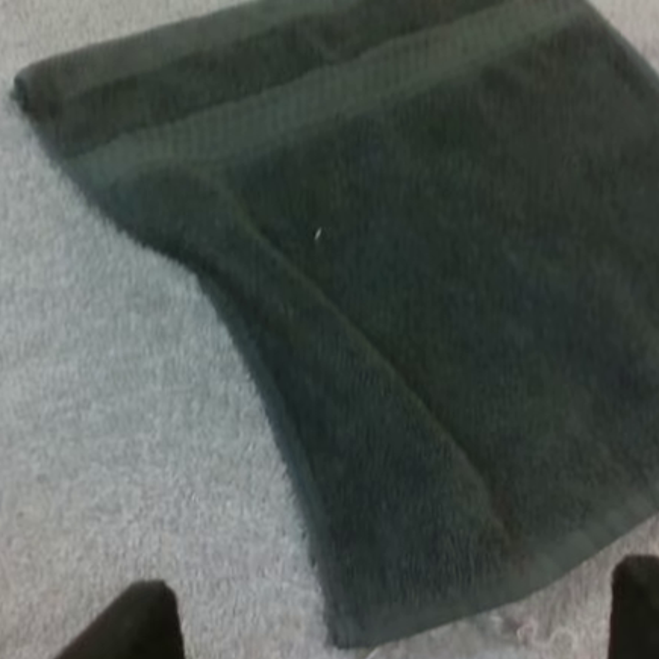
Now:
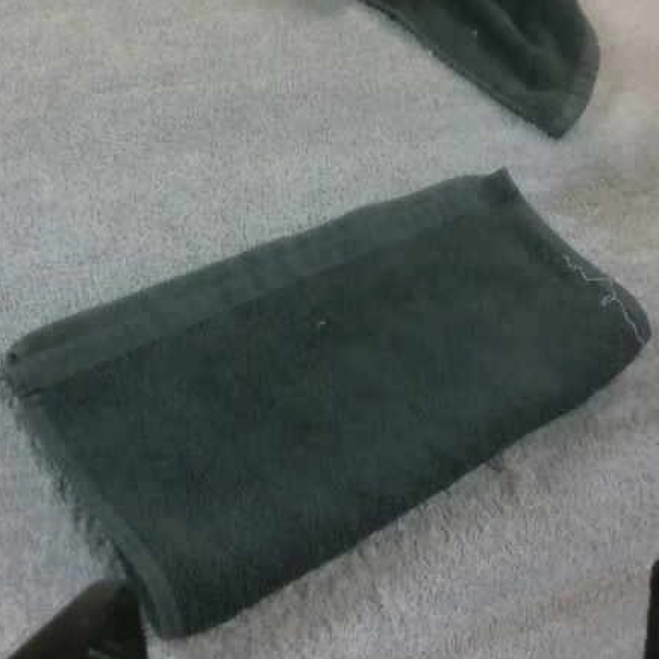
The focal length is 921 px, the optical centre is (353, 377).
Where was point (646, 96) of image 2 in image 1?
out of view
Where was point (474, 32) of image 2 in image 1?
out of view
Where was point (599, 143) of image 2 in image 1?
out of view
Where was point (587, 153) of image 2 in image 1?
out of view
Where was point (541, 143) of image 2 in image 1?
out of view
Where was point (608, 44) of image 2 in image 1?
out of view
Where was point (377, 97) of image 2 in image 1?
out of view
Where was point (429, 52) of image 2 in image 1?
out of view
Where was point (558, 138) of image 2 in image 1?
out of view
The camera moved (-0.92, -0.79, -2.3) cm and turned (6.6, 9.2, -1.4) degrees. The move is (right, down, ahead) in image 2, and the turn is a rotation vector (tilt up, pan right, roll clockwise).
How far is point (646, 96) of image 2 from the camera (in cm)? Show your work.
Match in image 1: out of view, so can't triangulate
Depth by eye ≈ 55.1 cm
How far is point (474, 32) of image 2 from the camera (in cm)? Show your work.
Match in image 1: out of view, so can't triangulate
Depth by eye ≈ 50.9 cm
